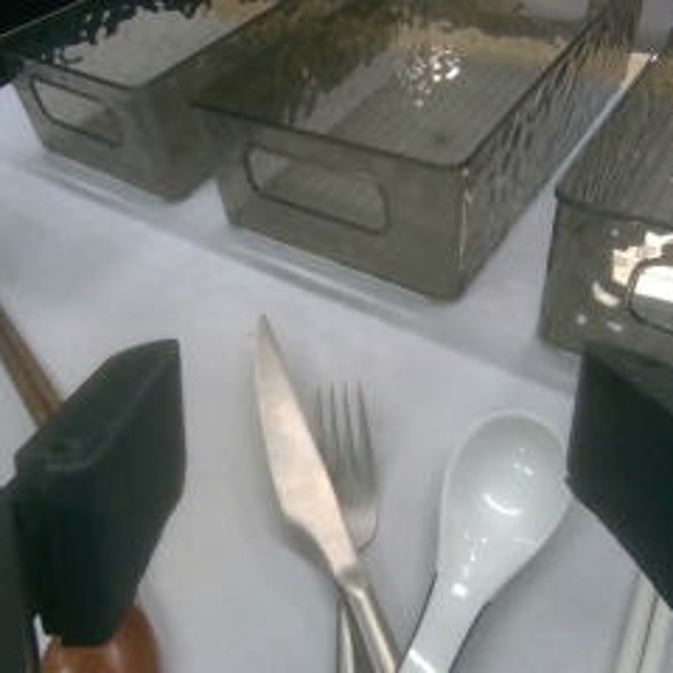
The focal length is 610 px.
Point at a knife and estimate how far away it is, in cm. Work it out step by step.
Position in the image: (307, 497)
Edges: (283, 512), (332, 493)
Apparent size = sqrt((332 - 283)^2 + (512 - 493)^2) = 53 px
True size ≈ 1.9 cm
Depth = focal length * true size / apparent size = 610 * 1.9 / 53 = 21.9 cm
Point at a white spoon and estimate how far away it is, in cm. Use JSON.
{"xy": [506, 494], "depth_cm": 21.2}
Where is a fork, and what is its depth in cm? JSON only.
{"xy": [346, 447], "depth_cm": 24.7}
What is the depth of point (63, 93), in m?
0.38
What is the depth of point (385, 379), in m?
0.27
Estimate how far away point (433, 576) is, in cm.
19.5
